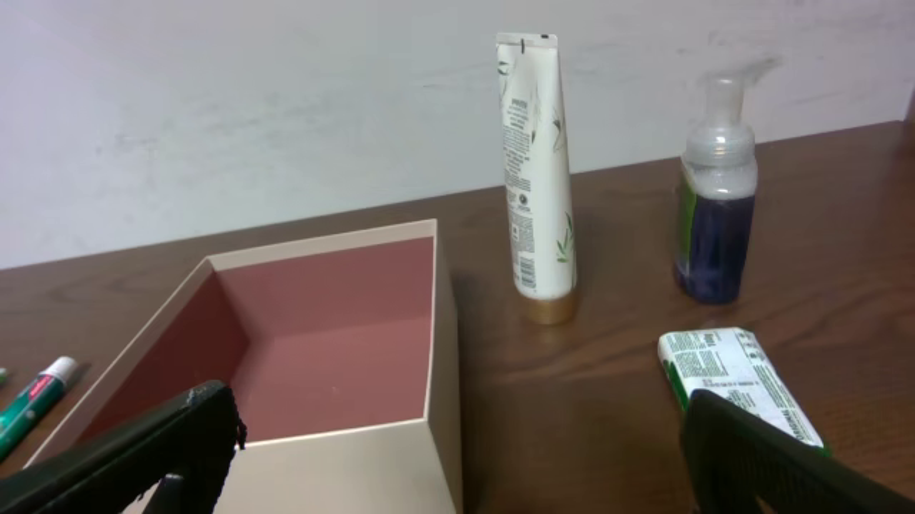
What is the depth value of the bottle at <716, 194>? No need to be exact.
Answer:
12 in.
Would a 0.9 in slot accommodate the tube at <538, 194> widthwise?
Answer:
No.
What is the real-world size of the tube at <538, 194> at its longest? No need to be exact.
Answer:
8 in.
